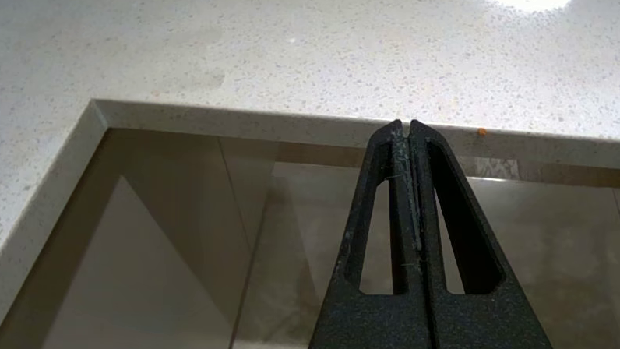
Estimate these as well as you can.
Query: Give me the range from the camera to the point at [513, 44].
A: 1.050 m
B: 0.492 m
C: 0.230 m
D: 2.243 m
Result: B
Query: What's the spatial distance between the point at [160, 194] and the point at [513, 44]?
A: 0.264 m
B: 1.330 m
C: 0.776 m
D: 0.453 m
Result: D
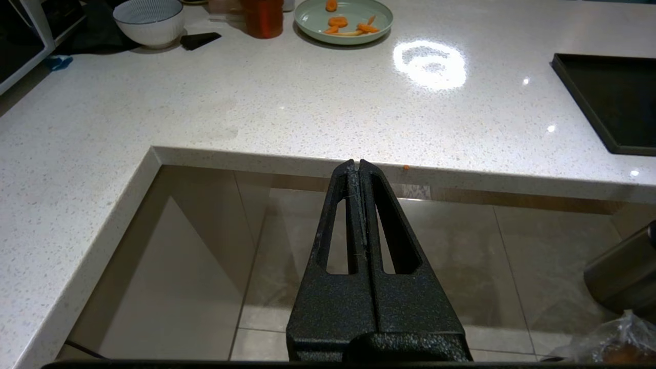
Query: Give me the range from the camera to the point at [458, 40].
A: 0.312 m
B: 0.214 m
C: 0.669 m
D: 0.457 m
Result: C
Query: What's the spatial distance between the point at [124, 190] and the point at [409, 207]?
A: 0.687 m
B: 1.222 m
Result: B
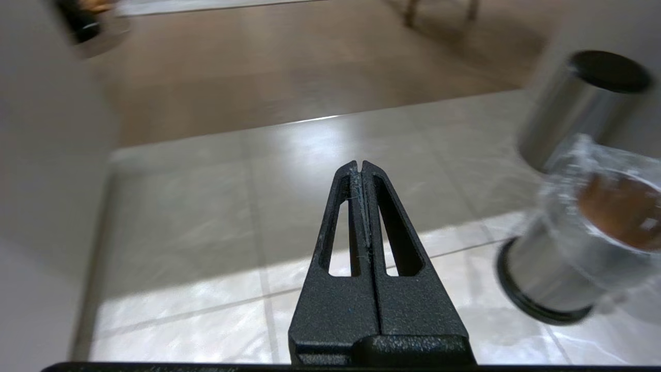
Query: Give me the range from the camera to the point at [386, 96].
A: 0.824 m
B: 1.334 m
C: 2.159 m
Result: B
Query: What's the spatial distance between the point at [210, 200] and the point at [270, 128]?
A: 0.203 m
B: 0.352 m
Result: B
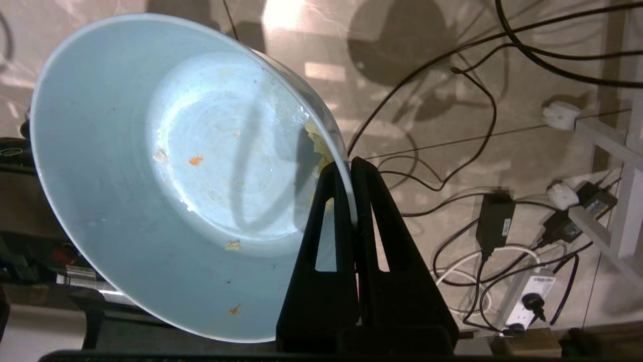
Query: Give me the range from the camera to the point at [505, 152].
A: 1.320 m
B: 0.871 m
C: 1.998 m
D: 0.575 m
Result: D
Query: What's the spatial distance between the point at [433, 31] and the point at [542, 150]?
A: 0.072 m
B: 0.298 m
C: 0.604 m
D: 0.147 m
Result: B
